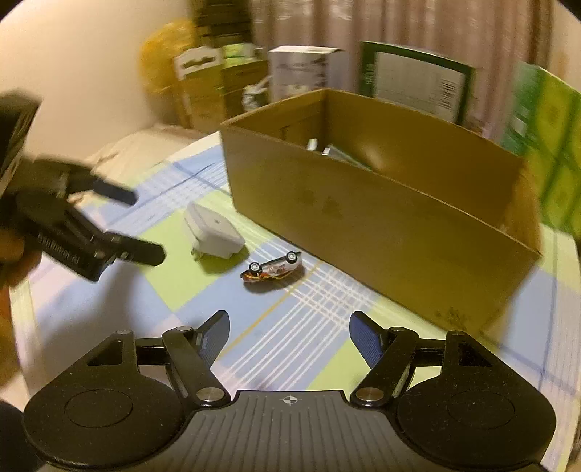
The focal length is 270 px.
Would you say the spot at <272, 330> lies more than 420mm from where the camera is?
No
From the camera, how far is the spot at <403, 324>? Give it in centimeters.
Approximately 24.0cm.
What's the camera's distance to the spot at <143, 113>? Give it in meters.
About 1.383m from the camera.
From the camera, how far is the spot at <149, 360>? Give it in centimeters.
About 8.0cm from the camera.
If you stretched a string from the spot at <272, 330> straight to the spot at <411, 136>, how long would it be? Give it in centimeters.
roughly 31.6cm
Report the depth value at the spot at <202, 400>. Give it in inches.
It's 2.1in away.
